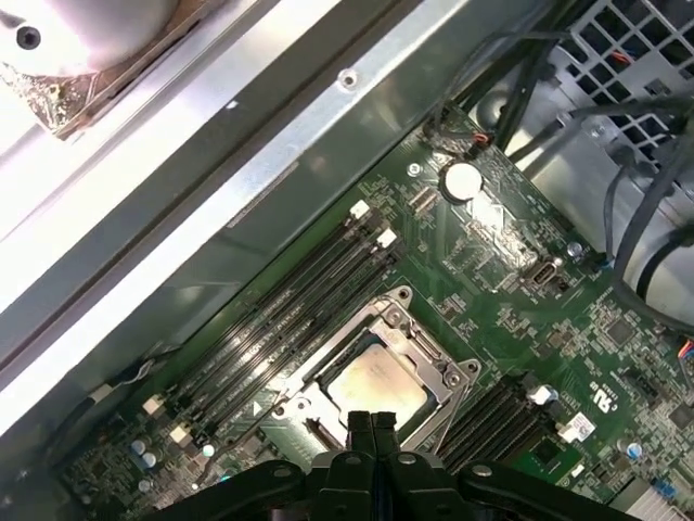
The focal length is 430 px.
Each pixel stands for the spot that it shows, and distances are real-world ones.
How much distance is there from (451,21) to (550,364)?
0.665 feet

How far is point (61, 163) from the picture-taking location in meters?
0.26

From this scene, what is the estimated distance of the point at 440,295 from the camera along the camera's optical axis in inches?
9.45

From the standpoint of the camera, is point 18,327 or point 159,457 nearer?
point 18,327

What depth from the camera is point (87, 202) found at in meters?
0.26

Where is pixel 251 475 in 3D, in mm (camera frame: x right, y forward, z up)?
(-23, 104, -51)

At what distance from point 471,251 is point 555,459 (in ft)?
0.37

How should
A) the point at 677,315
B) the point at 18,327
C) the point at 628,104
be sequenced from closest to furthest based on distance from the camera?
the point at 18,327 → the point at 628,104 → the point at 677,315

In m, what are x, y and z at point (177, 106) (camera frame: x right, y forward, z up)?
(-0.103, 0.264, 0.098)

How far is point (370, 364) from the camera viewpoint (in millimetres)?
230

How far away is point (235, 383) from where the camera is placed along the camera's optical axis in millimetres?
236

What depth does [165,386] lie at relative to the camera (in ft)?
0.77

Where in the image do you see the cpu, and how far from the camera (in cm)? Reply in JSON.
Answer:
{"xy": [374, 380], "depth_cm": 23.0}

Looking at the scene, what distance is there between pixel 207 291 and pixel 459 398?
144mm

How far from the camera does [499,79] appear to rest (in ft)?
0.84

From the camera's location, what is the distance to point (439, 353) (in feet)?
0.76

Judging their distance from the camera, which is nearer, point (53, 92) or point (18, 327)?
point (18, 327)

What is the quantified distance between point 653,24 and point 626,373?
0.18m
